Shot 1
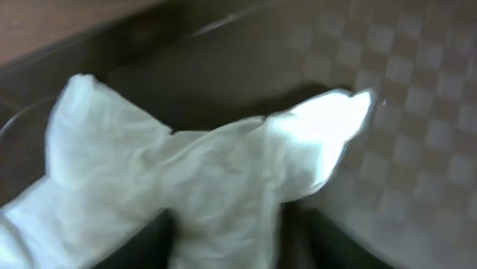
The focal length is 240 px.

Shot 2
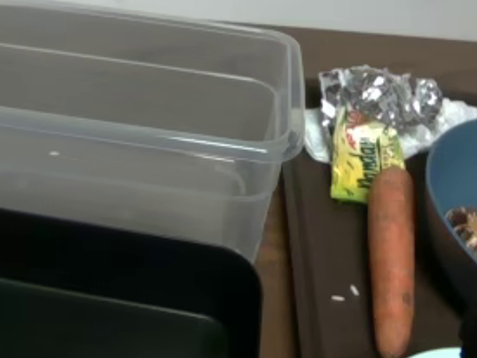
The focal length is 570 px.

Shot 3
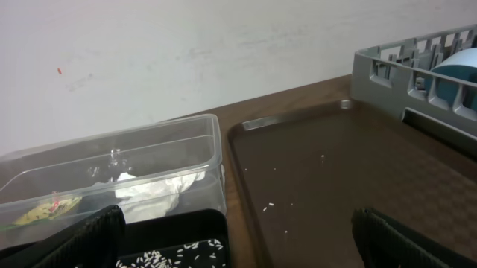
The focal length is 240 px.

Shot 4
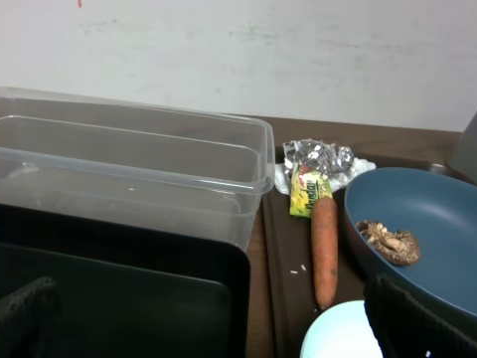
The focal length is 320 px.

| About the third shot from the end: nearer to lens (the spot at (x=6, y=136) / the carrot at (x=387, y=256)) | the spot at (x=6, y=136) |
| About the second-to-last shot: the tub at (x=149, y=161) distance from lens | 38.3cm |
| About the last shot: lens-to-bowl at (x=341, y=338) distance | 22.2cm |
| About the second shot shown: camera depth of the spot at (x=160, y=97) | 37.2cm |
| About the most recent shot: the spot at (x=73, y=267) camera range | 26.9cm |
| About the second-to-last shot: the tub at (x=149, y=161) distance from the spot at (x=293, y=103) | 35.5cm |
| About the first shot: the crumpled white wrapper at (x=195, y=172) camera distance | 9.8cm |
